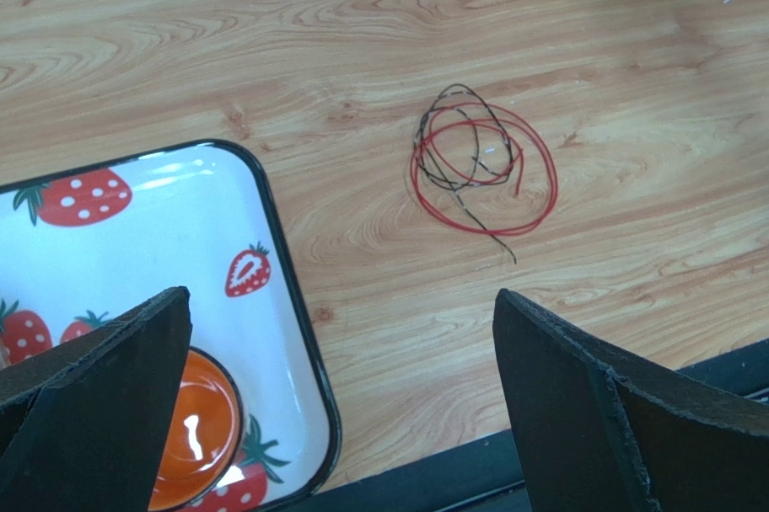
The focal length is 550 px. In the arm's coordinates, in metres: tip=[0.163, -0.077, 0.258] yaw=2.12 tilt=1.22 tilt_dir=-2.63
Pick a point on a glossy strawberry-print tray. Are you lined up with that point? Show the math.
Glossy strawberry-print tray: at (51, 249)
Spot straight below the gripper: (309, 379)
Gap right in the image ≈ -0.190 m
Gap up in the image ≈ 0.087 m
Image right, in the arm's axes = (cos(yaw), sin(yaw)) = (cos(2.12), sin(2.12)) = (-0.522, 0.853)
Image up, in the arm's axes = (-sin(yaw), cos(yaw)) = (-0.853, -0.522)
Move = gap right × image right + gap up × image up = -0.190 × (-0.522, 0.853) + 0.087 × (-0.853, -0.522) = (0.025, -0.207) m
Target = tip + move = (0.163, -0.077) + (0.025, -0.207) = (0.188, -0.284) m
Length of the move = √(0.025² + (-0.207)²) = 0.209 m
Lined up (within 0.02 m)? 0.209 ≥ 0.02, so no
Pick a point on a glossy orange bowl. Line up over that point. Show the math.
Glossy orange bowl: at (207, 412)
Spot straight below the gripper: (309, 379)
Gap right in the image ≈ -0.056 m
Gap up in the image ≈ -0.025 m
Image right, in the arm's axes = (cos(yaw), sin(yaw)) = (cos(2.12), sin(2.12)) = (-0.522, 0.853)
Image up, in the arm's axes = (-sin(yaw), cos(yaw)) = (-0.853, -0.522)
Move = gap right × image right + gap up × image up = -0.056 × (-0.522, 0.853) + (-0.025) × (-0.853, -0.522) = (0.051, -0.035) m
Target = tip + move = (0.163, -0.077) + (0.051, -0.035) = (0.214, -0.112) m
Length of the move = √(0.051² + (-0.035)²) = 0.062 m
Lined up already (within 0.02 m)? 0.062 ≥ 0.02, so no
